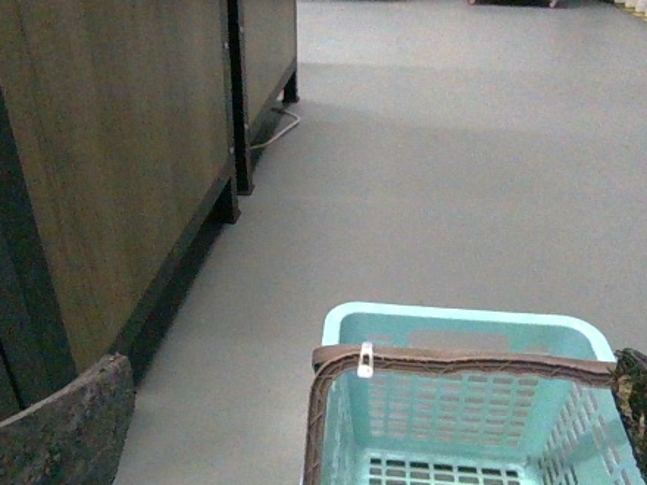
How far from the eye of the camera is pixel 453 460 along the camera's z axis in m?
0.704

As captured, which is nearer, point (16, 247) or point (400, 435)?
point (16, 247)

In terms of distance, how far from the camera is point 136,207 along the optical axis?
28.66 inches

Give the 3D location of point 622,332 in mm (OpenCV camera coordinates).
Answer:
(462, 140, 913)

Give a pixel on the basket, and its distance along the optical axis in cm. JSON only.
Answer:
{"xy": [456, 475], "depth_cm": 68.9}

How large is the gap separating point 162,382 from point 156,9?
50.0cm

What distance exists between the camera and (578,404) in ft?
1.978

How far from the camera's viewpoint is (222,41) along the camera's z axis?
3.430ft

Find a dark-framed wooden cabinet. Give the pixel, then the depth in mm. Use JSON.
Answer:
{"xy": [90, 106], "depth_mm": 603}

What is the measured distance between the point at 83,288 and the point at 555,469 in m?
0.544

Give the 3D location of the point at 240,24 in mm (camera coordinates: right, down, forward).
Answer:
(-157, -412, 1104)

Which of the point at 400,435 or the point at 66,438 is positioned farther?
the point at 400,435

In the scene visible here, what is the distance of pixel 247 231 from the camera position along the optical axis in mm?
1158

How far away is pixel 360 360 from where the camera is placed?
0.427 metres

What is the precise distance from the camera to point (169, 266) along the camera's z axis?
2.812 ft

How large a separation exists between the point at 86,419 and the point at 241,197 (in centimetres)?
120.8

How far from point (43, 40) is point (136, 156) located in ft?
0.726

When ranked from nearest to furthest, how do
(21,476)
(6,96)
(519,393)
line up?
(21,476)
(6,96)
(519,393)

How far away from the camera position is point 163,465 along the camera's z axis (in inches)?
27.25
